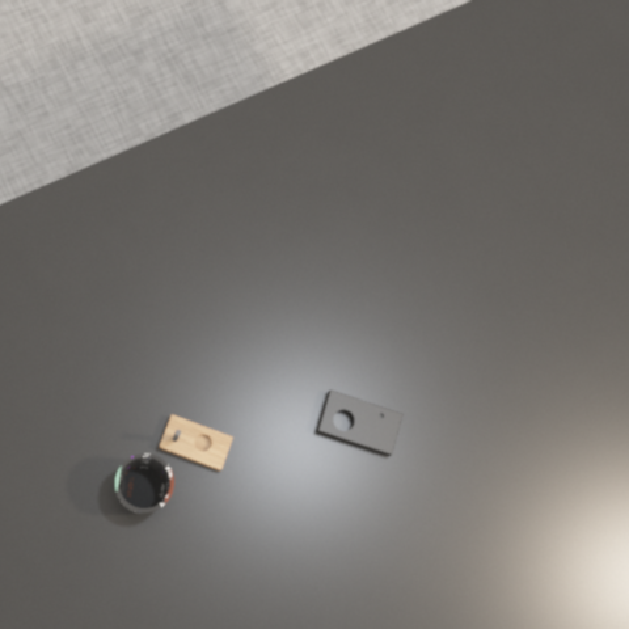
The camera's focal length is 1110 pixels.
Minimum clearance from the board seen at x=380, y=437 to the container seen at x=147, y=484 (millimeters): 145
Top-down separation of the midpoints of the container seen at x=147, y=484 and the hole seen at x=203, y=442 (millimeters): 67
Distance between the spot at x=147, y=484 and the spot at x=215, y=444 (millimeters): 70
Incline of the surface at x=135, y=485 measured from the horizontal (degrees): 0
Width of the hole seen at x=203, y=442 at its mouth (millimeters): 16
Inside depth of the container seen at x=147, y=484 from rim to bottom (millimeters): 45
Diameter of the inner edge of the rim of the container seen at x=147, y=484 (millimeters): 44
